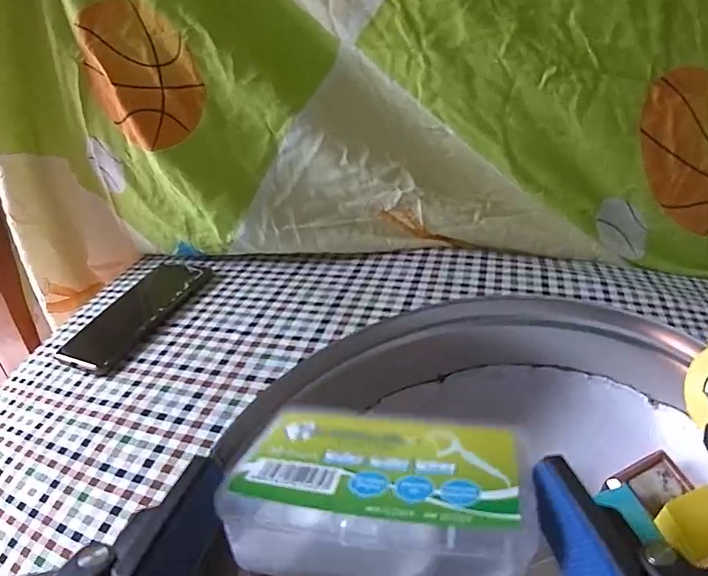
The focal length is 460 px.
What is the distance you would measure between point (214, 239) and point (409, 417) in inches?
11.04

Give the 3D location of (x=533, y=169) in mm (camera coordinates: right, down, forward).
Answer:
(155, -107, 365)

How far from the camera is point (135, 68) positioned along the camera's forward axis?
0.350 m

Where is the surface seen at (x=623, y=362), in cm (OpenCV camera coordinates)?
(15.3, 3.9, 22.2)

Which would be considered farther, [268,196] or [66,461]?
[268,196]

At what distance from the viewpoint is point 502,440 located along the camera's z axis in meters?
0.106

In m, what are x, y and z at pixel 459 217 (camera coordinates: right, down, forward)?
(0.097, -0.067, 0.409)

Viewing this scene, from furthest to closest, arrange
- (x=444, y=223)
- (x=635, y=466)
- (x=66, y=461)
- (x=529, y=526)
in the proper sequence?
(x=444, y=223), (x=66, y=461), (x=635, y=466), (x=529, y=526)

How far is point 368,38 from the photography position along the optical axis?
1.080ft

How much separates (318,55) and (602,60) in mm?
232

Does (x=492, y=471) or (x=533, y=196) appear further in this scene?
(x=533, y=196)

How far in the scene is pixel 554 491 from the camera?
0.090m

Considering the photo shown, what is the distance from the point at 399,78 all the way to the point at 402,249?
0.165 m

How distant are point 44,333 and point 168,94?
400 mm

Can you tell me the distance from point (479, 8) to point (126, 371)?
381 millimetres

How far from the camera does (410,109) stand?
0.361 m

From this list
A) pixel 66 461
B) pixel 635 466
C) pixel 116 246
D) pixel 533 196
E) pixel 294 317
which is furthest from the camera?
pixel 116 246

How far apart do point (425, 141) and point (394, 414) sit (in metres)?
0.242

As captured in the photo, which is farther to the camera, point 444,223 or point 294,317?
point 444,223

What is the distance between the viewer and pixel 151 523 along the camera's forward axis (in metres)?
0.076

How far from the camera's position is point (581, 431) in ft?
0.706

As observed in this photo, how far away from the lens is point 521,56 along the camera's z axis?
0.304 metres

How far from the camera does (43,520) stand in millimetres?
188
